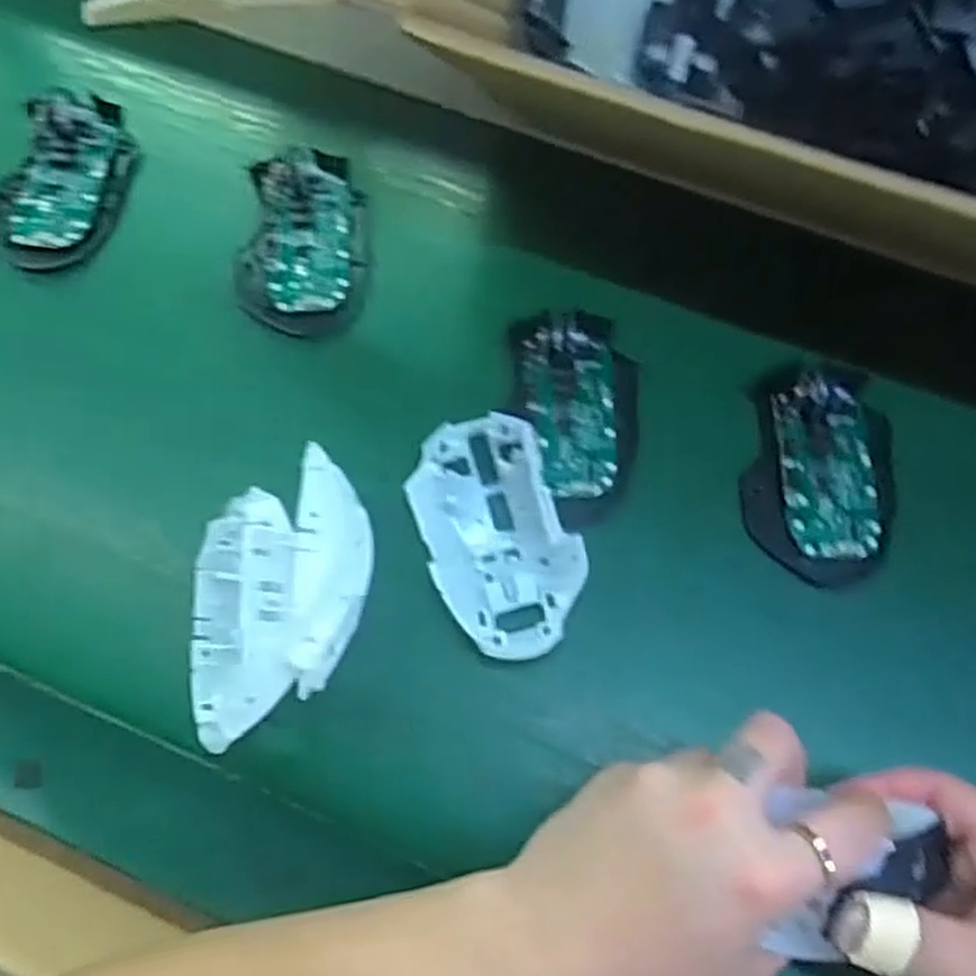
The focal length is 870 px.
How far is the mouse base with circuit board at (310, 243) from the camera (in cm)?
49.1
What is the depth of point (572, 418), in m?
0.43
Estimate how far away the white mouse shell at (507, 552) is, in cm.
41.7
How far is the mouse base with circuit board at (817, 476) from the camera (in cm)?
44.4
